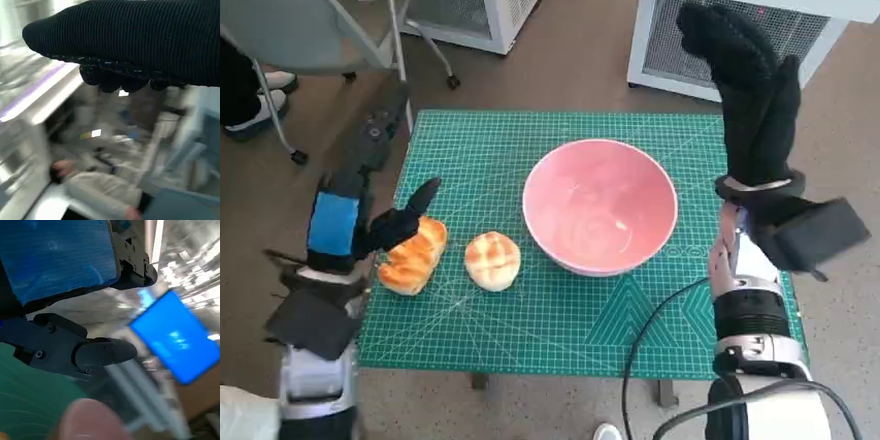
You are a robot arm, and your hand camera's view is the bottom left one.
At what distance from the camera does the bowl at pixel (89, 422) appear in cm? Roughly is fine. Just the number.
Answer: 34
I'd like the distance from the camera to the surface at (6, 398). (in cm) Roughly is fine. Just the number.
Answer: 30
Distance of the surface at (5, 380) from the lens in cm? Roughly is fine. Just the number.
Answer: 33
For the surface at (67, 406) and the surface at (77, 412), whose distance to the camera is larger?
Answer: surface at (67, 406)
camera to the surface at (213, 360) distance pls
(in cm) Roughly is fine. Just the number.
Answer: 112
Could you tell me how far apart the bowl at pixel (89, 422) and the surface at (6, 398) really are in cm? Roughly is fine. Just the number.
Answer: 15
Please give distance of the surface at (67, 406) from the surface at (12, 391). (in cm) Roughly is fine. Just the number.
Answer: 14
